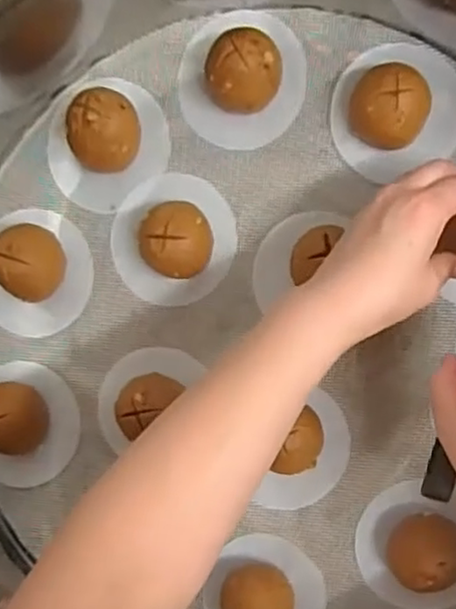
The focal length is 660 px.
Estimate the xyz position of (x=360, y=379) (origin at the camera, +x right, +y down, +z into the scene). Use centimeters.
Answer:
(9.8, 5.6, 47.8)

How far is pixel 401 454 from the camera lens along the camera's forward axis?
470 millimetres

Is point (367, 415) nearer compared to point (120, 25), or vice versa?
point (367, 415)

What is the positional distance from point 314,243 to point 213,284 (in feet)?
0.308

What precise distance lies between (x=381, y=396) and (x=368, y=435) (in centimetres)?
3.0

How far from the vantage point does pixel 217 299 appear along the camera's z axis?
0.520 meters

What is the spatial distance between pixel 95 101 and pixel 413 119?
8.74 inches

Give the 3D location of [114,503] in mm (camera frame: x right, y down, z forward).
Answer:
(-56, 99, 319)

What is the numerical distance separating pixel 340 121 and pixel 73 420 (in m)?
0.305

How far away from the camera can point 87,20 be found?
0.577 m

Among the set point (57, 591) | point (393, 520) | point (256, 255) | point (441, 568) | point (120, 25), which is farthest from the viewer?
point (120, 25)

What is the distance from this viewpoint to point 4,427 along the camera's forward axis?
0.499 meters

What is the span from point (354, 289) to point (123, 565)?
0.198 metres

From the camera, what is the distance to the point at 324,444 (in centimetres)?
47.4

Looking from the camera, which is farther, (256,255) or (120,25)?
(120,25)

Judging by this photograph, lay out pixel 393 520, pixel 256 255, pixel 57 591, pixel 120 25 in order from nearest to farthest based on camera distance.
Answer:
1. pixel 57 591
2. pixel 393 520
3. pixel 256 255
4. pixel 120 25

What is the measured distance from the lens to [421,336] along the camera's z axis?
47.7 cm

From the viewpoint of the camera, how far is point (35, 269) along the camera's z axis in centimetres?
52.3

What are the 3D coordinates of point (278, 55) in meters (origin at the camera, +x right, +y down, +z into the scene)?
(0.038, -0.168, 0.502)

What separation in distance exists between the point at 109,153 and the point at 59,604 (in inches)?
13.24

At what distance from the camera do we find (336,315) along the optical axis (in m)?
0.377

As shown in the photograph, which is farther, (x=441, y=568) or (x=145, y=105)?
(x=145, y=105)

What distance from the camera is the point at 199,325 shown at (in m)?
0.522
